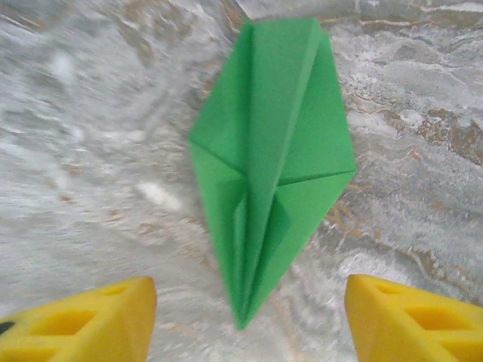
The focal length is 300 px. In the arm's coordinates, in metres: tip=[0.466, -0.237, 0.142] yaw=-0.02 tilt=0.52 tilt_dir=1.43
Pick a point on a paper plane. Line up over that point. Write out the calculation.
Paper plane: at (272, 158)
Going straight down, the gripper lands at: (239, 248)
Error right in the image ≈ 0.019 m
Error up in the image ≈ 0.053 m
Image right, in the arm's axes = (cos(yaw), sin(yaw)) = (cos(-0.02), sin(-0.02)) = (1.000, -0.020)
Image up, in the arm's axes = (-sin(yaw), cos(yaw)) = (0.020, 1.000)
Move = error right × image right + error up × image up = 0.019 × (1.000, -0.020) + 0.053 × (0.020, 1.000) = (0.020, 0.053) m
Target = tip + move = (0.466, -0.237) + (0.020, 0.053) = (0.486, -0.184) m
Distance to move = √(0.020² + 0.053²) = 0.057 m
Lined up before moving (within 0.02 m)? 0.057 ≥ 0.02, so no
